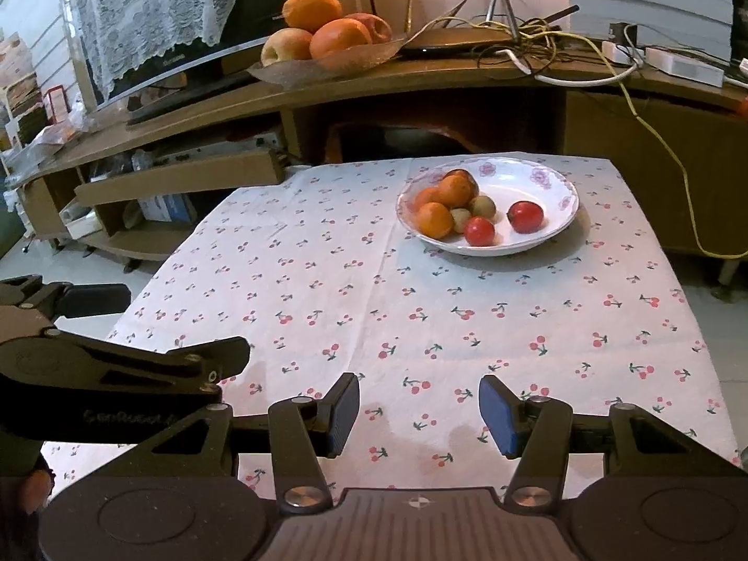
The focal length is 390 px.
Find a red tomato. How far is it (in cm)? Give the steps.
Pixel: (524, 214)
Endpoints: (507, 217), (543, 217)
Apparent size = 543 - 507 = 36 px
True size ≈ 3.4 cm
Distance = focal length × true size / apparent size = 390 × 3.4 / 36 = 36.8 cm
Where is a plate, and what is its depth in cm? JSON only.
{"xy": [506, 179], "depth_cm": 42.9}
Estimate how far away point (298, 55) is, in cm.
44.6
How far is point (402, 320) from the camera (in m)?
0.311
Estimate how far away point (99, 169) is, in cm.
67.4
